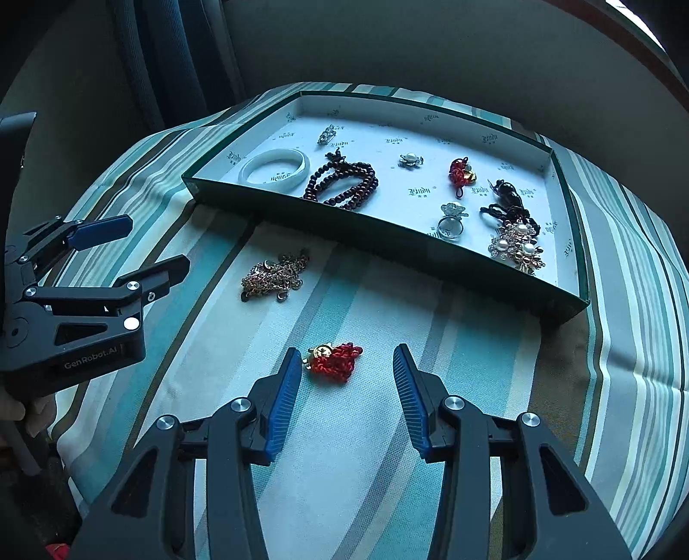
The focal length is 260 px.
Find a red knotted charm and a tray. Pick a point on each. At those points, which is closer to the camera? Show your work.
Red knotted charm: at (333, 362), depth ≈ 13.3 cm
Tray: at (377, 129), depth ≈ 26.8 cm
Comparison: 13.3 < 26.8
Closer: red knotted charm
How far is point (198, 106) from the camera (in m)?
0.58
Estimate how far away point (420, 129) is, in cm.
26.3
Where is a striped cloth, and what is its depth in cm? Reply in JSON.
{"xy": [348, 489], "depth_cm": 10.5}
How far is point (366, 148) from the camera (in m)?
0.24
